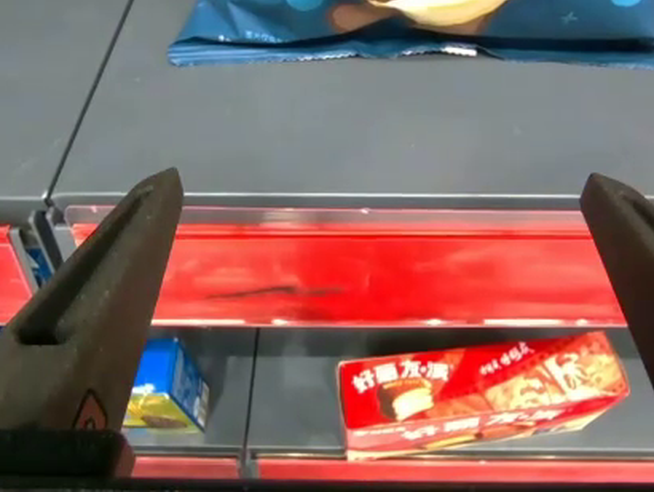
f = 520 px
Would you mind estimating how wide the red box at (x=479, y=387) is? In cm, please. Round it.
8 centimetres.
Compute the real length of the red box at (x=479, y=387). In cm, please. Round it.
24 centimetres.
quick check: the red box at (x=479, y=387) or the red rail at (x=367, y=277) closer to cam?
The red rail.
